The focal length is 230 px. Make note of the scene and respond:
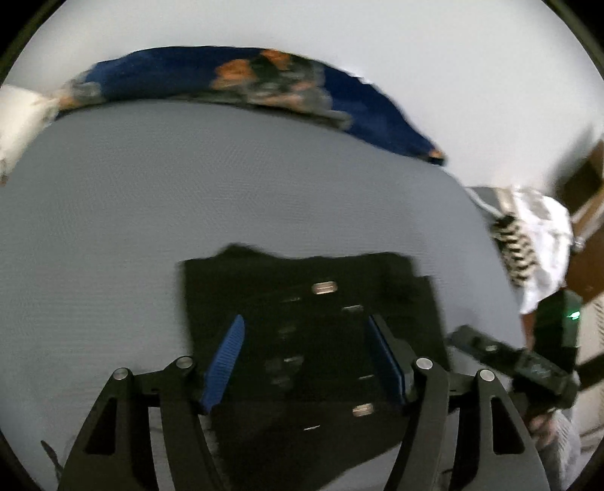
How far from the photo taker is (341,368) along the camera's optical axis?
0.18 m

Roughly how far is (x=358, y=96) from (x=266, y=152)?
0.820ft

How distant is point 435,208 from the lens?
17.62 inches

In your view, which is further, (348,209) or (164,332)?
(348,209)

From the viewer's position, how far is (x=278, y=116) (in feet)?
1.32

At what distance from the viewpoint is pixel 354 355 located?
19.1 centimetres

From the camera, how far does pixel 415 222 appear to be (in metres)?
0.39

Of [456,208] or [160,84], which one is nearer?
[160,84]

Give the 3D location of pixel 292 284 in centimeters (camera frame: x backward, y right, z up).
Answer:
(-20.6, -0.9, -2.7)

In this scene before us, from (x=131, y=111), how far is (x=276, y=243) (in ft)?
1.26

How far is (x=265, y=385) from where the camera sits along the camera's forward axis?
16.3cm

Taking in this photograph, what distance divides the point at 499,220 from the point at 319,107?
0.81m

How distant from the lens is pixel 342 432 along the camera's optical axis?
0.16 metres

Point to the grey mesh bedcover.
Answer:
(151, 208)

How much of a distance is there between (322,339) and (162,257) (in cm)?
17.2

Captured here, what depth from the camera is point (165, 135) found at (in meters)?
0.28

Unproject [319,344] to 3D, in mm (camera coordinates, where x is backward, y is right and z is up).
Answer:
(-188, 14, -76)

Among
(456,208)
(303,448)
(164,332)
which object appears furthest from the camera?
(456,208)
